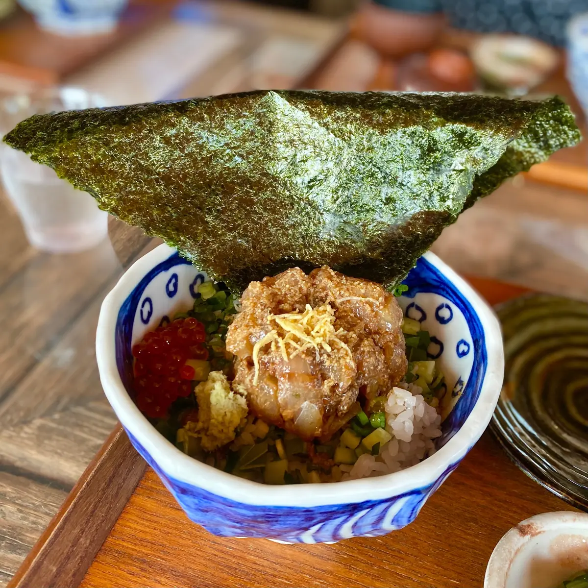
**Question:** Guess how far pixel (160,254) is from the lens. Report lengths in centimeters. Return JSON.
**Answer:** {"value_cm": 33.9}

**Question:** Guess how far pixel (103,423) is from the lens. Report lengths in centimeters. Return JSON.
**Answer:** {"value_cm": 42.0}

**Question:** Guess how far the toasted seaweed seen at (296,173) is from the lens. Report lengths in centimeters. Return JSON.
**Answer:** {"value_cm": 34.9}

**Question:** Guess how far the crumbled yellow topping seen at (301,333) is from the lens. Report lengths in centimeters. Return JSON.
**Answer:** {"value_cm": 31.4}

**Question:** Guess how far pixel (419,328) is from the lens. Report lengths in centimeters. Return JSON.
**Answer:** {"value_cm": 36.0}

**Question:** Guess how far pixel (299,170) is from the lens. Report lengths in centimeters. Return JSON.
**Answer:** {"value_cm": 34.8}

